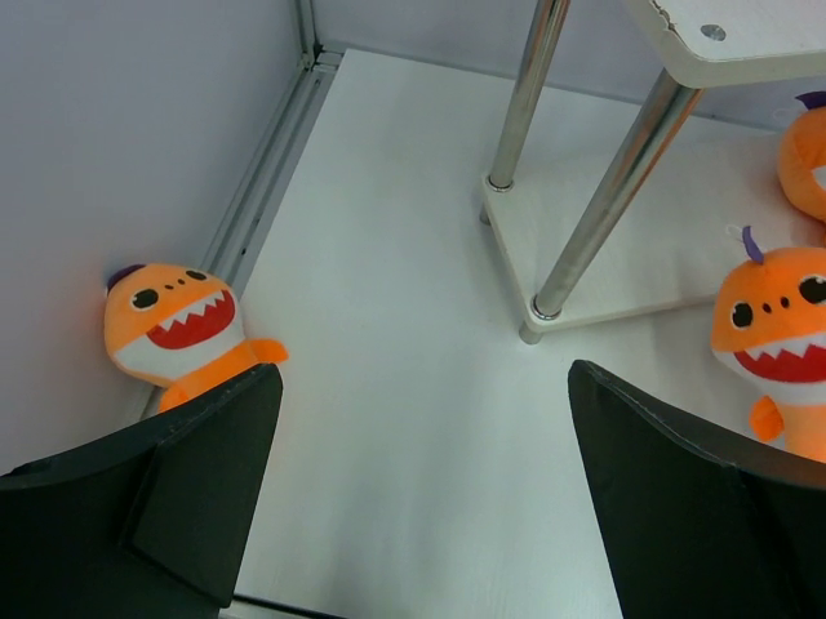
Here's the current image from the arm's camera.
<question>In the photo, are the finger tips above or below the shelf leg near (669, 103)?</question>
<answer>In the photo, the finger tips are below the shelf leg near (669, 103).</answer>
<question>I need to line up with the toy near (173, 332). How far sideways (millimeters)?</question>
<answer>It comes to 211 mm left.</answer>
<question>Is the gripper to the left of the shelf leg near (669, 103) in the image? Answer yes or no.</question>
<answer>yes</answer>
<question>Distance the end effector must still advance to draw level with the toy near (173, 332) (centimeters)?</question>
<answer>Approx. 17.6 cm.</answer>
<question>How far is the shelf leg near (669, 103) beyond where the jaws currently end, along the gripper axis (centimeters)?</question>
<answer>About 17.5 cm.</answer>
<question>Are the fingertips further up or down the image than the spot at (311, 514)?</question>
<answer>In the image, the fingertips appear further up.</answer>
